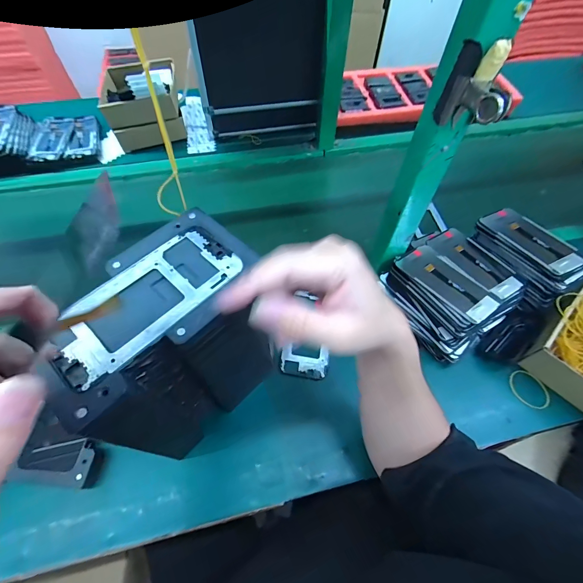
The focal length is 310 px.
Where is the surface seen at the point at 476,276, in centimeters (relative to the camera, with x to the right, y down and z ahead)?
(30.3, -2.4, 51.0)

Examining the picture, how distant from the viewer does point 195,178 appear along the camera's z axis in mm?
790

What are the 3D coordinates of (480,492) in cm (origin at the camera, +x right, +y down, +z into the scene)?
(17.0, 18.1, 28.0)

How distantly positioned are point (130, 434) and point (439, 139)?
44.1 cm

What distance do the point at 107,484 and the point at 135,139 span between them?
0.747 meters

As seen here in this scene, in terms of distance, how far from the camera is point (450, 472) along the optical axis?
307 mm

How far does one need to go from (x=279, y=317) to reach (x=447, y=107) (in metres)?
0.298

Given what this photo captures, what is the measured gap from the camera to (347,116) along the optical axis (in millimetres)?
782

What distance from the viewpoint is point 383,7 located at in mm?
1491

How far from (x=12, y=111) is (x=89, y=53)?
1.355 m

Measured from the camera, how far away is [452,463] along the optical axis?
0.315m

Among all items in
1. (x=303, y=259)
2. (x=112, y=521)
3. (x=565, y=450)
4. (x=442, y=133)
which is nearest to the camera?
(x=303, y=259)

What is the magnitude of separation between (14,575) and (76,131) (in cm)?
86.2

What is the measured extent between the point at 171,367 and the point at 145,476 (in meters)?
0.217

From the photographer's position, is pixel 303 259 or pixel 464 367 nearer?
pixel 303 259

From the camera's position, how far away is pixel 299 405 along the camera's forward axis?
1.675 ft

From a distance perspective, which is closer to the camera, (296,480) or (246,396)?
(296,480)

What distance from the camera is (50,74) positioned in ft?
4.637

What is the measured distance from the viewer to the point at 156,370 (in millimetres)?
278

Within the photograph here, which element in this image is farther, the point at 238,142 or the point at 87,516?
the point at 238,142

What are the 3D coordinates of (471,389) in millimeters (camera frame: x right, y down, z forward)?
(279, 151, 481)

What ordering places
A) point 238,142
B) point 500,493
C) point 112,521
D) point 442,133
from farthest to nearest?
point 238,142 > point 112,521 > point 442,133 > point 500,493

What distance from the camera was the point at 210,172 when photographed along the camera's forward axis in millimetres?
789
